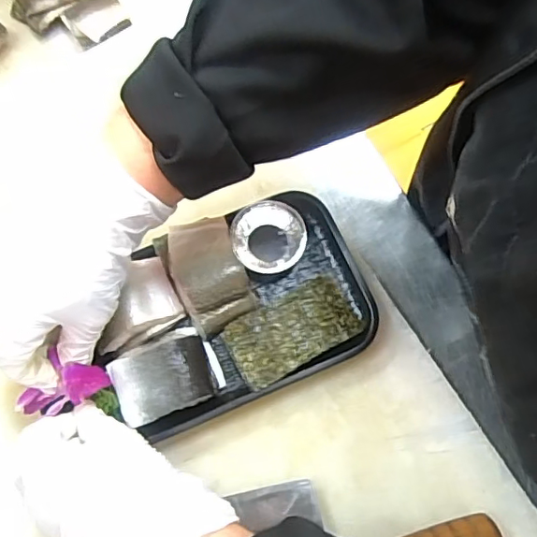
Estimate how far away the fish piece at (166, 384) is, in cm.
36.6
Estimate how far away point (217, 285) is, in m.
0.378
